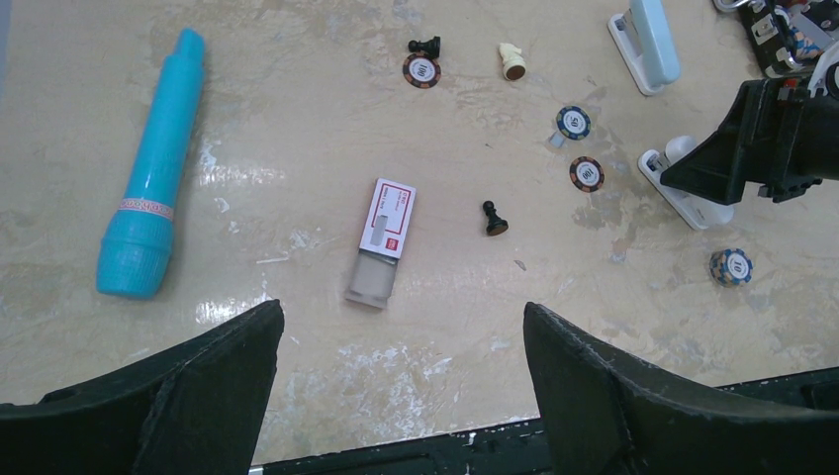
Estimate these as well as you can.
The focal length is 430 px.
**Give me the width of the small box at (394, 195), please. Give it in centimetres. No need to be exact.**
4 cm

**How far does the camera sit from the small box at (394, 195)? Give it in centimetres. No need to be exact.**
38 cm

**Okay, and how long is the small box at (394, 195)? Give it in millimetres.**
111 mm

